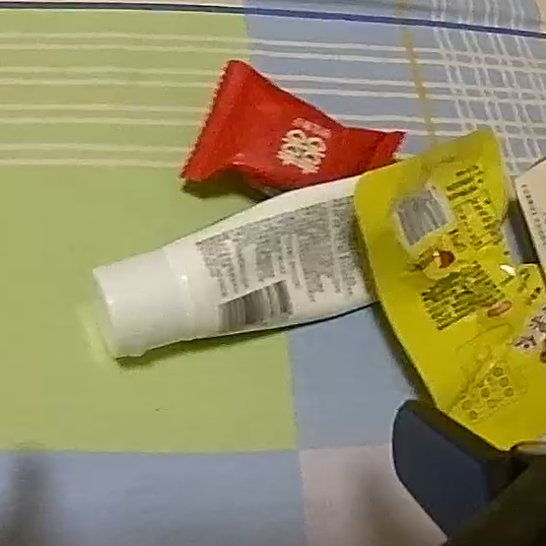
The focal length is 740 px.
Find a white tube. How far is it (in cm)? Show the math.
Location: (282, 261)
Edge pixels: (222, 221), (246, 330)
Apparent size = sqrt((246 - 222)^2 + (330 - 221)^2) = 112 px
Real size ≈ 3.4 cm
Distance = focal length * real size / apparent size = 740 * 3.4 / 112 = 22.5 cm
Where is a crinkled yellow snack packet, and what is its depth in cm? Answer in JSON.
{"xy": [468, 314], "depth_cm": 22.6}
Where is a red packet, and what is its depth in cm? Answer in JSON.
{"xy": [260, 132], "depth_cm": 24.4}
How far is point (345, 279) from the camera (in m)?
0.235
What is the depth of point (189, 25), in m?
0.286
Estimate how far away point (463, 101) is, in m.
0.289
